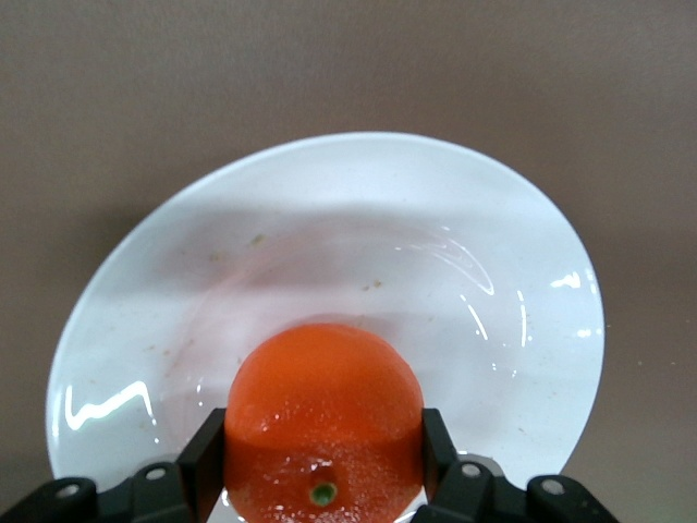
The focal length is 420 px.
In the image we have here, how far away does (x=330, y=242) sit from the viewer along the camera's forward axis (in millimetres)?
169

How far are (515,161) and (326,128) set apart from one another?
0.289 ft

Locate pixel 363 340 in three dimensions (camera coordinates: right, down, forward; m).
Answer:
(0.004, 0.027, 0.154)

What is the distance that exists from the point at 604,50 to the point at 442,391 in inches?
6.75

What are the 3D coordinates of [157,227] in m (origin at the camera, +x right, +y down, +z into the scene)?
(-0.061, -0.012, 0.133)

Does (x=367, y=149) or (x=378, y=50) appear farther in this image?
(x=378, y=50)

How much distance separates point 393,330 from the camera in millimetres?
192

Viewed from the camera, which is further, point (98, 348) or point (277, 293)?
point (277, 293)

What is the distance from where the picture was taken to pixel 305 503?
12.2 cm

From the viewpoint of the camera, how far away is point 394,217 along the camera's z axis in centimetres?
16.6

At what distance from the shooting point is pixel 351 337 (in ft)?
0.506

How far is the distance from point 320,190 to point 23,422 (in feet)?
0.517

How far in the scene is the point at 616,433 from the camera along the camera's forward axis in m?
0.269

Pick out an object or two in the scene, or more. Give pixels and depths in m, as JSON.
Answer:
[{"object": "orange", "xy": [323, 423], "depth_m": 0.126}]

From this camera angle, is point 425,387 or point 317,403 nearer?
point 317,403

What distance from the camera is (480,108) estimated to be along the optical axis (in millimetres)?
179

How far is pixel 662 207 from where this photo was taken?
219 mm

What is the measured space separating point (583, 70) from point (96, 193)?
20.7 cm
